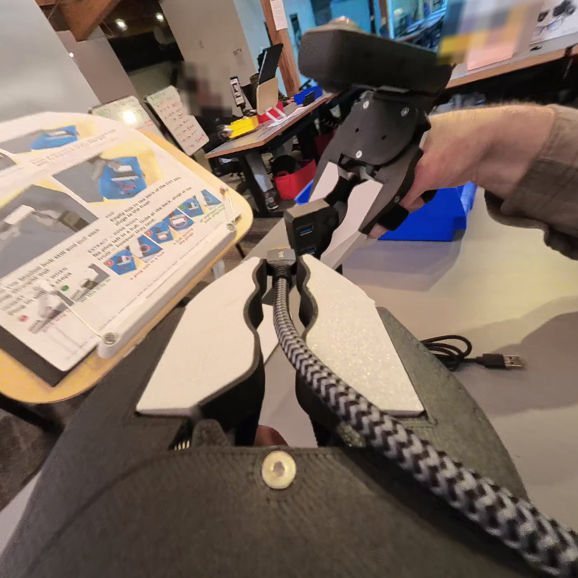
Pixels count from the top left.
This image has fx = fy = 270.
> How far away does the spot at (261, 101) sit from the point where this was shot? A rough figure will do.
Around 2.33 m.
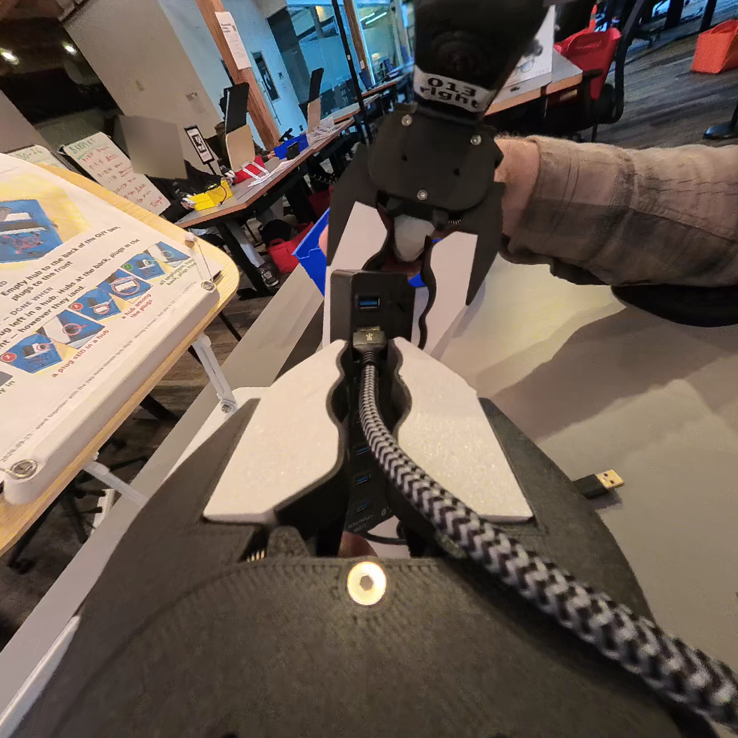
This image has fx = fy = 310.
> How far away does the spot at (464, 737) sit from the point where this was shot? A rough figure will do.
Around 0.04 m.
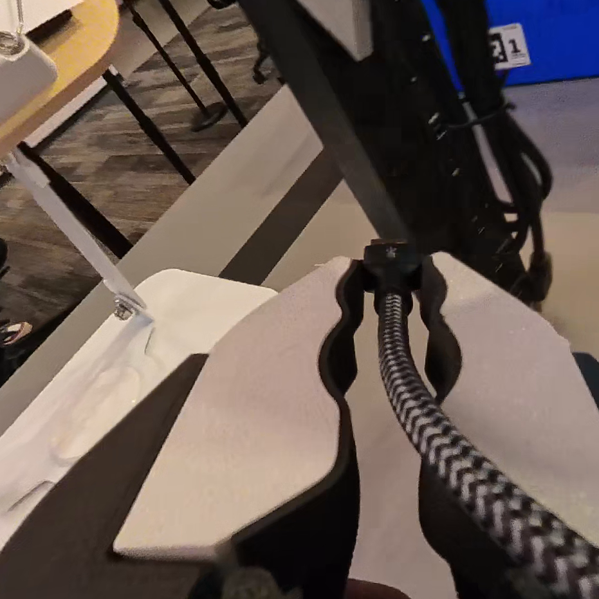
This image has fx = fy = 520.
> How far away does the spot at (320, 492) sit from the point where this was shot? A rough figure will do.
Around 0.07 m.
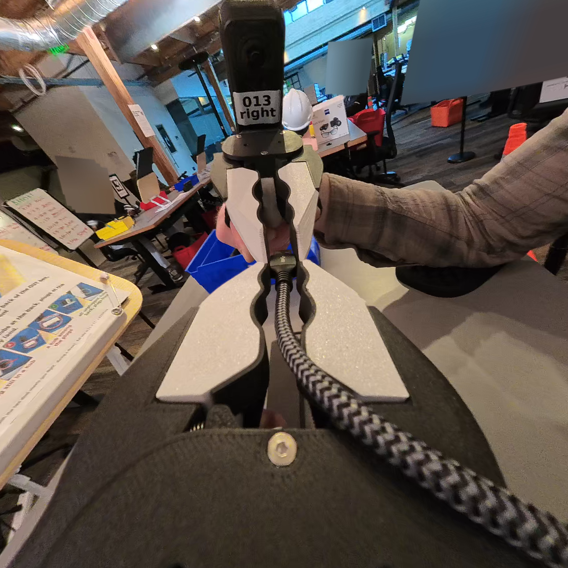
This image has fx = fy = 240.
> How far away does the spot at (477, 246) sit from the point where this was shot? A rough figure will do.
Around 0.34 m.
